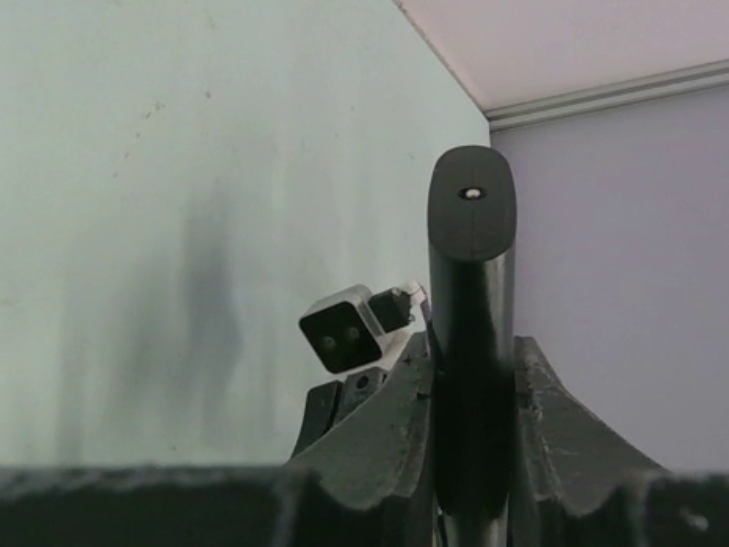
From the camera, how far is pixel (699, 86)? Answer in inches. 35.3 inches or so.
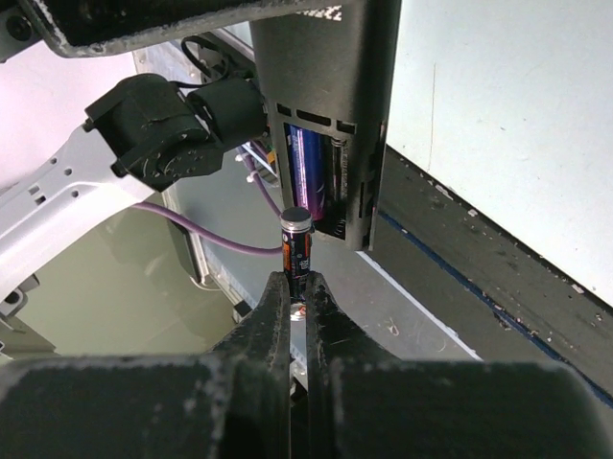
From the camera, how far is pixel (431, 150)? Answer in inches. 11.2 inches or so.
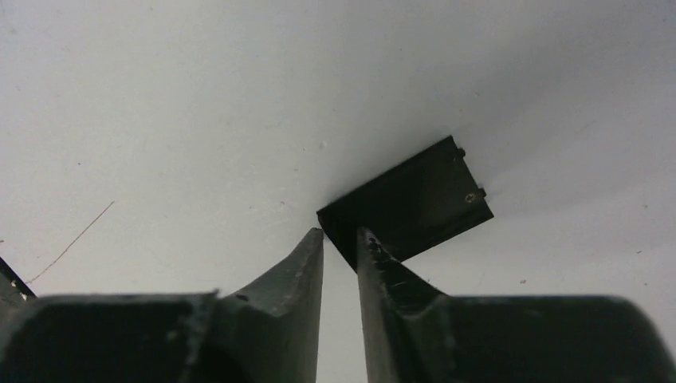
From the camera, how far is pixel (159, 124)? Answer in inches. 5.4 inches or so.
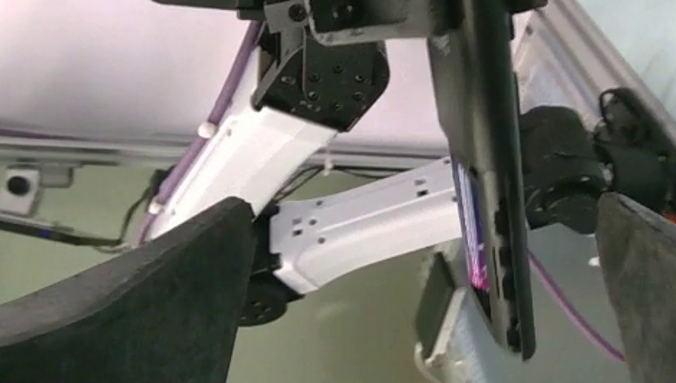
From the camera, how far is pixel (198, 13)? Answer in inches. 26.6 inches or so.
